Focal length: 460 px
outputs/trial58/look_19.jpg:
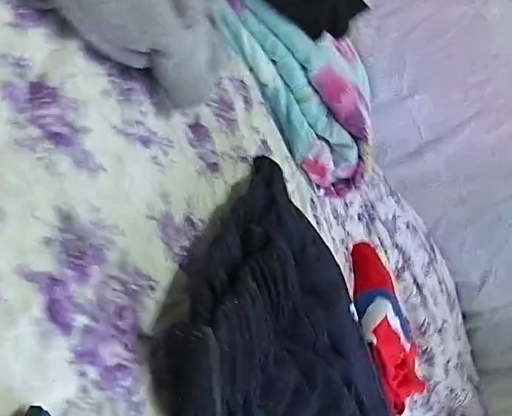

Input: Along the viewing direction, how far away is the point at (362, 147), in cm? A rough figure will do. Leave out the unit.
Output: 57
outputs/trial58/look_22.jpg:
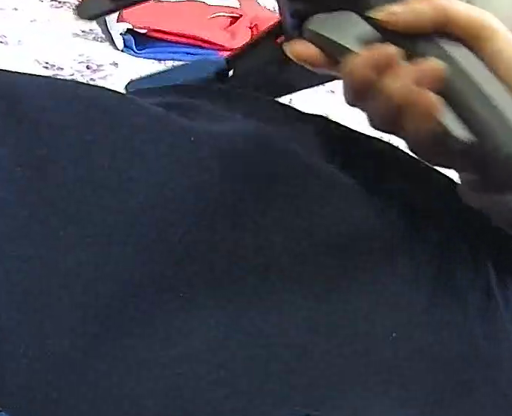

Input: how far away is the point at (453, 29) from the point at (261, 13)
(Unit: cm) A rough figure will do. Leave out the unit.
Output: 37
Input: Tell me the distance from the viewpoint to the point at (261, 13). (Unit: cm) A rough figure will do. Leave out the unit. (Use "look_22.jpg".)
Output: 52
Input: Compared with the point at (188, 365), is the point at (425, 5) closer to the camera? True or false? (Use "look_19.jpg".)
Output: False
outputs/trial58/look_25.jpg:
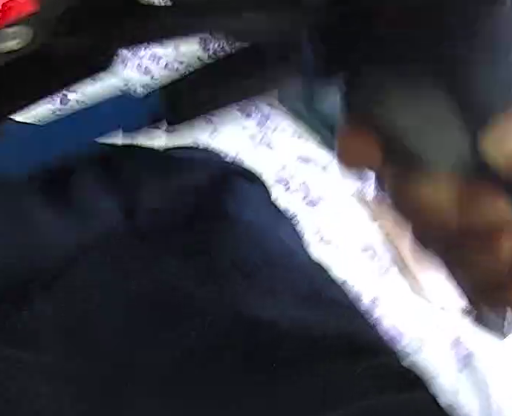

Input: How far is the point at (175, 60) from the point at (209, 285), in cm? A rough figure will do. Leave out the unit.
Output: 57
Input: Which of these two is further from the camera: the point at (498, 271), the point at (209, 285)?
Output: point at (209, 285)
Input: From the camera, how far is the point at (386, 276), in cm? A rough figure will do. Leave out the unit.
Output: 39
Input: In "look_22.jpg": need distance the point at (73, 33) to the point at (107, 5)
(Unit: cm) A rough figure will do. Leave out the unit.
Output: 23
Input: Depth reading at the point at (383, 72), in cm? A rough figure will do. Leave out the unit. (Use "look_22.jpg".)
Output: 21
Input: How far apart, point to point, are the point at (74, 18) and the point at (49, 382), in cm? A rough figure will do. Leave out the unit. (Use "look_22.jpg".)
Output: 42
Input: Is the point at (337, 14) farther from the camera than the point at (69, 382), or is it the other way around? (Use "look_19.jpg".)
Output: point at (337, 14)
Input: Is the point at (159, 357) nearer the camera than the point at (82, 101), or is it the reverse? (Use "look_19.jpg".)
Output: point at (159, 357)
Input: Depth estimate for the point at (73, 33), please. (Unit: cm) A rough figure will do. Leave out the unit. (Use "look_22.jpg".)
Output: 39
